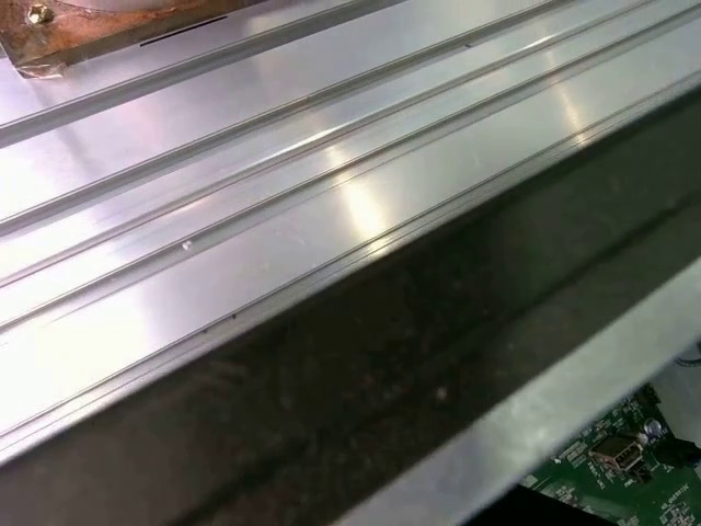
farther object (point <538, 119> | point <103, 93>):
point <538, 119>
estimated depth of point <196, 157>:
198 millimeters
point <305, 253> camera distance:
204 millimeters
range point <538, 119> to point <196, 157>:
182 millimeters
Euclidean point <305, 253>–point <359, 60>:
105 millimeters
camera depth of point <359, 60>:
222 millimeters
